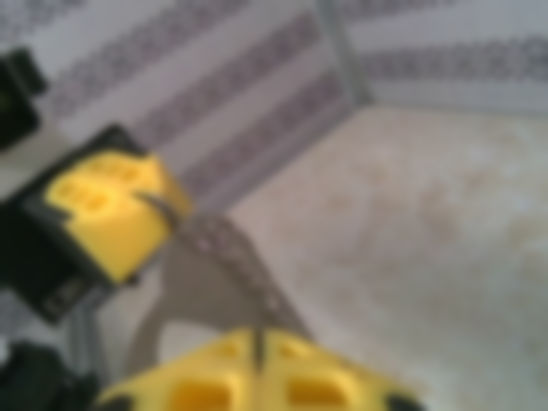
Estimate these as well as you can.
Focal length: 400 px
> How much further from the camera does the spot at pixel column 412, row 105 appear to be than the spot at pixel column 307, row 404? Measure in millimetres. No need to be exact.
768 mm.
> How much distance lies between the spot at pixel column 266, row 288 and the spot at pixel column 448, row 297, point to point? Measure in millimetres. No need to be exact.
310 mm.
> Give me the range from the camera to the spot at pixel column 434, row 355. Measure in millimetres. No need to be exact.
382 mm.
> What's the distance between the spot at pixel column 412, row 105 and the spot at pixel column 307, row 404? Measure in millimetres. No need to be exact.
854 mm.
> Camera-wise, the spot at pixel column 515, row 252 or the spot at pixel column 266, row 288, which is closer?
The spot at pixel column 266, row 288.
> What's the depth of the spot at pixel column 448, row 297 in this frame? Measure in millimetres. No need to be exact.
423 mm.
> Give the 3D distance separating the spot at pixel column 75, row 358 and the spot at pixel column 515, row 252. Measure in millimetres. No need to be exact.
648 mm.
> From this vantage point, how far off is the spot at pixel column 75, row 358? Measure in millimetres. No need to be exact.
642 mm.
